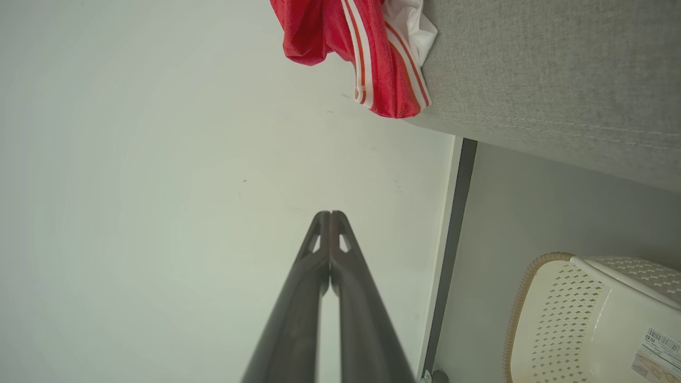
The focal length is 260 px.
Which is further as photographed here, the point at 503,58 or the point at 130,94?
the point at 130,94

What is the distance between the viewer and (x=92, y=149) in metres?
0.527

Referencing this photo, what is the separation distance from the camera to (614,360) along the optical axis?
0.373m

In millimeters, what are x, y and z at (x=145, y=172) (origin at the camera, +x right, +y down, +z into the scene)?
(-443, -92, 568)

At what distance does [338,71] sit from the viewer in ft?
1.754

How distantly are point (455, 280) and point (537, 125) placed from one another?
73.6 cm

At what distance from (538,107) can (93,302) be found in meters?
1.018

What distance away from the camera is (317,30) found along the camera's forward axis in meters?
0.238

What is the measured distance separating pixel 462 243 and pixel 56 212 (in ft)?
3.427

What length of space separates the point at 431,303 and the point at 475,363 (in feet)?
0.675

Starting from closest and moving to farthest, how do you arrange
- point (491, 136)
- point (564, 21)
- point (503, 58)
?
1. point (564, 21)
2. point (503, 58)
3. point (491, 136)

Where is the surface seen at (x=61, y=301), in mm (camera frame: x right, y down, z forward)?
(-773, 247, 664)

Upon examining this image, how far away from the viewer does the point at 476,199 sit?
674 mm

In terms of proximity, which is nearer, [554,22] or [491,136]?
[554,22]

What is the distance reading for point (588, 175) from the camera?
0.401 metres

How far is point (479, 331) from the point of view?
0.703 metres

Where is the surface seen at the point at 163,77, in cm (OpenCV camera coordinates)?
(-35.6, -27.0, 49.8)

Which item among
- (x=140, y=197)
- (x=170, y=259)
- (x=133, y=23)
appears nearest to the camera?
(x=133, y=23)

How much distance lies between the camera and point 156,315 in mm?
748

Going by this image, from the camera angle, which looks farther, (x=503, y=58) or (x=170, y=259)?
(x=170, y=259)

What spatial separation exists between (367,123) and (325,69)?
144 mm

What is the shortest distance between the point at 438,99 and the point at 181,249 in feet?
2.295

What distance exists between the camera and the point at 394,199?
68.4 centimetres
